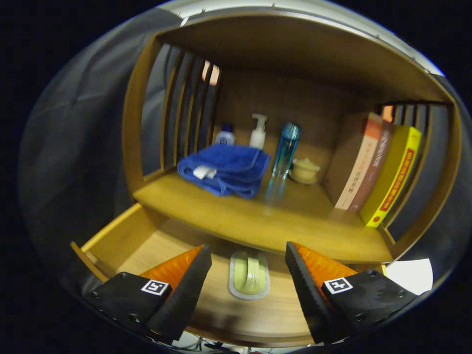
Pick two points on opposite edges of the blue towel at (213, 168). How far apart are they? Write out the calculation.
Physical span ≈ 19.5 cm
Edges: (177, 166), (263, 173)
Apparent span = √((263 − 177)² + (173 − 166)²) = 86 px
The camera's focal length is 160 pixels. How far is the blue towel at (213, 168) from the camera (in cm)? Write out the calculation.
Depth = focal length × physical span ÷ apparent span = 160 × 19.5 ÷ 86 = 36.3 cm
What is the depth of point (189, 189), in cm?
33.7
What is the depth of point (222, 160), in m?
0.352
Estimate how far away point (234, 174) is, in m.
0.331
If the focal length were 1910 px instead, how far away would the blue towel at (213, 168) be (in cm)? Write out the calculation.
Depth = focal length × physical span ÷ apparent span = 1910 × 19.5 ÷ 86 = 433.1 cm
